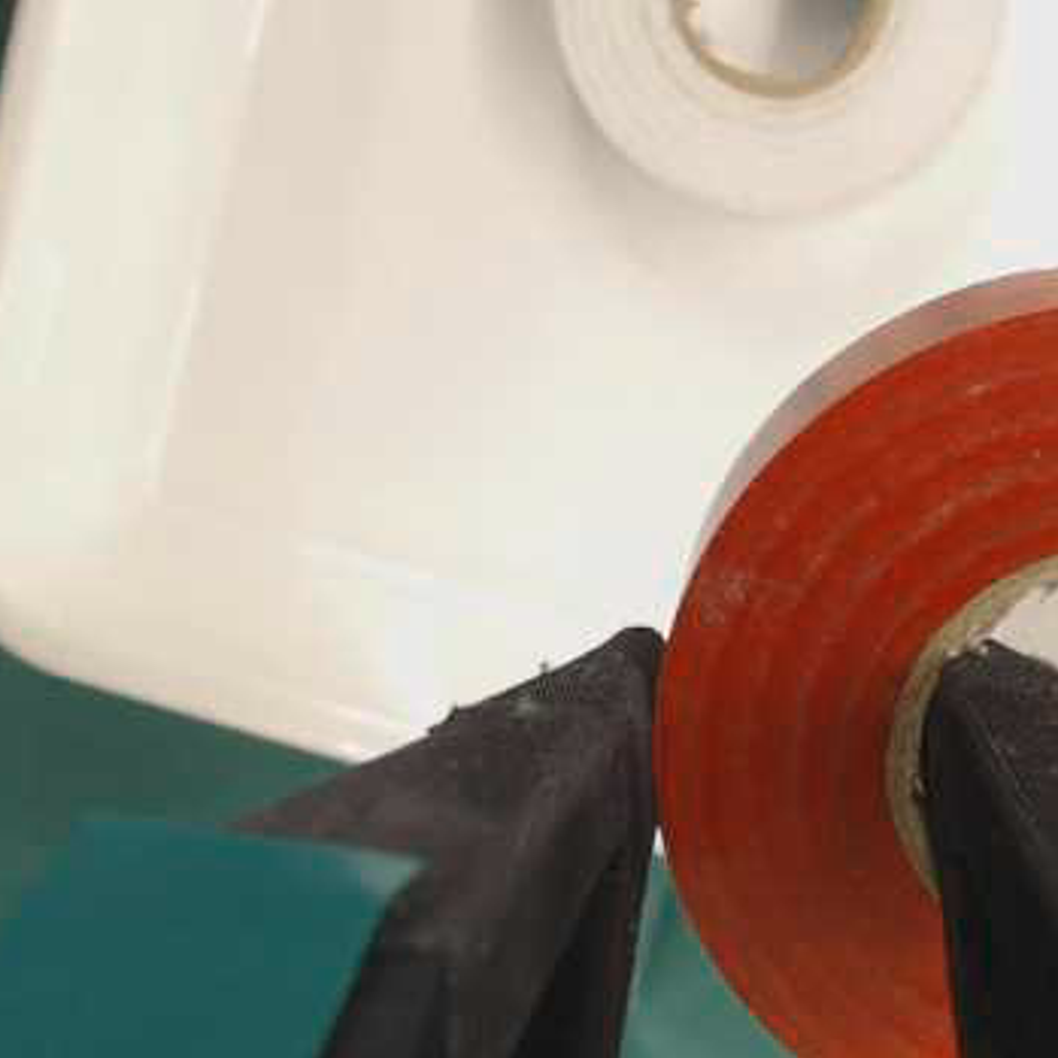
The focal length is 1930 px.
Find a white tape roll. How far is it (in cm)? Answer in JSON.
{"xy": [792, 134], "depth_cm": 32.2}
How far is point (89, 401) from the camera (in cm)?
34.3
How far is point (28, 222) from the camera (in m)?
0.315
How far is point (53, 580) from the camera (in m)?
0.333
